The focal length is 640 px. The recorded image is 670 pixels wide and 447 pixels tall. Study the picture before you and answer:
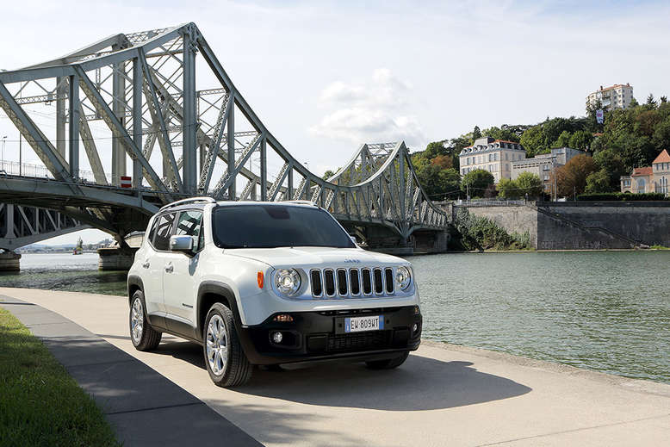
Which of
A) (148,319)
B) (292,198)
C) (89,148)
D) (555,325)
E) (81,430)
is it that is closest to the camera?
(81,430)

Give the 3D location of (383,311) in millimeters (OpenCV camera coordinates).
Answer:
(481, 869, 6293)

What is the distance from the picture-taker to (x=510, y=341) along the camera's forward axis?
1347 centimetres

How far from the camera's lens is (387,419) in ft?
16.9

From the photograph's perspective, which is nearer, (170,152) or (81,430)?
(81,430)

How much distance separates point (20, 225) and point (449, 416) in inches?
3191

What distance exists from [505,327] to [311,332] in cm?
1083

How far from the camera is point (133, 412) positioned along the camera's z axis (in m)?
5.05

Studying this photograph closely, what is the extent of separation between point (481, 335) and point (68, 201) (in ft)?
107

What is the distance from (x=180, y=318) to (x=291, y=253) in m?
1.81

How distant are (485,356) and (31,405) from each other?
5333 mm

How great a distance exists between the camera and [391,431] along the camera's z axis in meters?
4.81

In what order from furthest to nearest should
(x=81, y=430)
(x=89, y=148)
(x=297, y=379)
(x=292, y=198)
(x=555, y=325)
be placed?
(x=292, y=198), (x=89, y=148), (x=555, y=325), (x=297, y=379), (x=81, y=430)

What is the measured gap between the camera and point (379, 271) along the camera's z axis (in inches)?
253

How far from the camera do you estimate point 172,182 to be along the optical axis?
45.0 meters

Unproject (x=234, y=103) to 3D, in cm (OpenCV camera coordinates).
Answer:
(-879, -1048, 5569)

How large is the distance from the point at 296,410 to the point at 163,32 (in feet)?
156

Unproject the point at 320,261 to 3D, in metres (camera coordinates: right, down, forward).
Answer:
(-0.14, 0.37, 6.18)

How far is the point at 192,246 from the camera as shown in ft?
23.3

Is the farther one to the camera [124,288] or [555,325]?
[124,288]

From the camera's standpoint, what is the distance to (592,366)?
10.7 metres

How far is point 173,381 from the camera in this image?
6.76 m

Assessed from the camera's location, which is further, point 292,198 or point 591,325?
point 292,198
